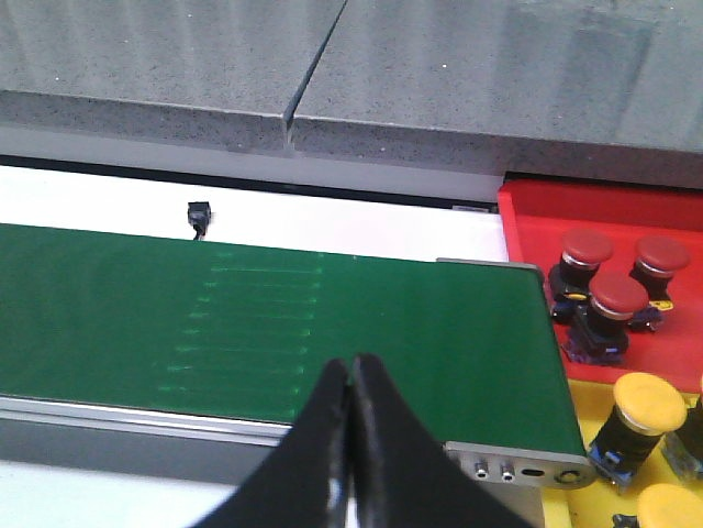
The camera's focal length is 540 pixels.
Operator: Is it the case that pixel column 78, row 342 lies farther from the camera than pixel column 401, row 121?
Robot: No
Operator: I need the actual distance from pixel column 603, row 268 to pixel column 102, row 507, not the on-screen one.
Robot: 44.7 cm
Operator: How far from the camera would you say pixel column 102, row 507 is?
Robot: 32.9 cm
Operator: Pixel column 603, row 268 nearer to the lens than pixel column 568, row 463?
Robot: No
